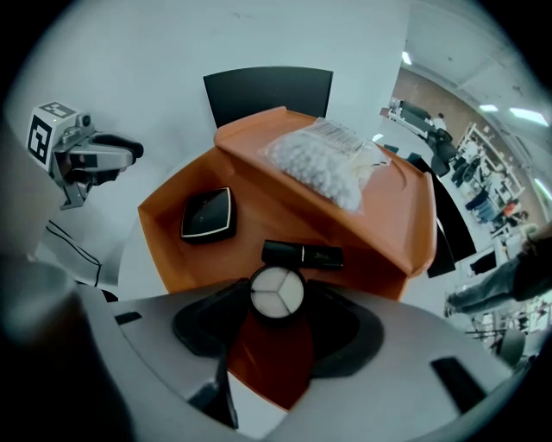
what's the real distance the surface at (178, 287) to the surface at (177, 134)
A rough figure will do. 36 cm
How far away from the viewer does the surface at (177, 134) sit? A rough figure will do. 25 cm
What distance separates the surface at (178, 287) from the camera? A rough figure will do. 9 cm
What's the camera depth reading for the surface at (198, 177)? A rough figure will do. 15 cm
